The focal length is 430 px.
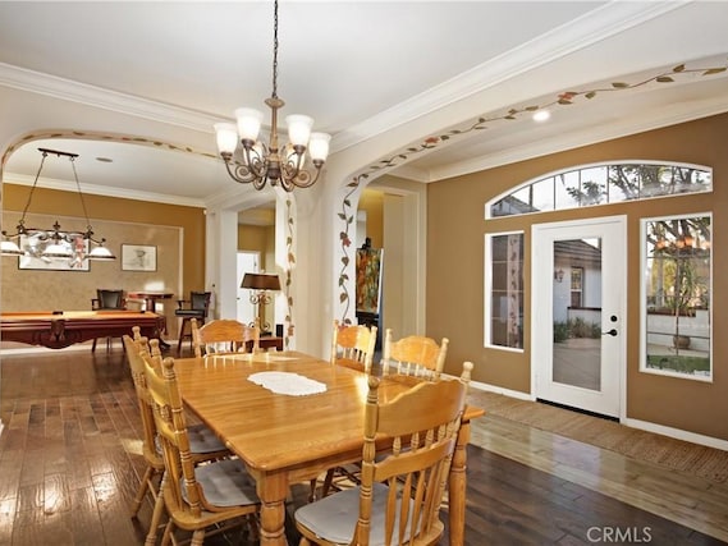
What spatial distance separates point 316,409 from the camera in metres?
1.82

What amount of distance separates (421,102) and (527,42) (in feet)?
3.33

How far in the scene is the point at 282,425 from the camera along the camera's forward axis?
1625 millimetres

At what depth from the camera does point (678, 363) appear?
3.64 m

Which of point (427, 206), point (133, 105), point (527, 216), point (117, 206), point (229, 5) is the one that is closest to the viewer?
point (229, 5)

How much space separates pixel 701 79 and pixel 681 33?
410 mm

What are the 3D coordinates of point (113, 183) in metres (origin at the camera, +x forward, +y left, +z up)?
(7.43, 4.19, 1.50)

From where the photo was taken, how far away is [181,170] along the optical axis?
643 centimetres

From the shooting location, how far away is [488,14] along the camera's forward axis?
8.02 ft

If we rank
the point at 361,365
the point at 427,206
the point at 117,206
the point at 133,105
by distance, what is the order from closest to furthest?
the point at 361,365 < the point at 133,105 < the point at 427,206 < the point at 117,206

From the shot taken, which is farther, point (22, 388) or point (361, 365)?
point (22, 388)

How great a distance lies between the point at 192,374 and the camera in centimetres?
244

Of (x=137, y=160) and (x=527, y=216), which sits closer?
(x=527, y=216)

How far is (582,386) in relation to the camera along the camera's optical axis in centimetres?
431

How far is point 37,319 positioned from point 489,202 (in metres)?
5.36

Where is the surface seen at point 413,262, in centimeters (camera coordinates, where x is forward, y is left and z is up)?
(600, -70, 14)

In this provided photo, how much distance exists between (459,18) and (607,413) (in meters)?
3.67

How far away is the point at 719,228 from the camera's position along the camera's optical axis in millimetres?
3380

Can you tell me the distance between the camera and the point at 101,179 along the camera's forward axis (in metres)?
7.17

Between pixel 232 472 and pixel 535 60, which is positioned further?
pixel 535 60

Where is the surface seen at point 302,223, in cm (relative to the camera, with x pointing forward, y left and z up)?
(486, 68, 55)

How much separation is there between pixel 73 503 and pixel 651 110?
5.06m

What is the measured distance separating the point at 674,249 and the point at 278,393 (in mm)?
3577
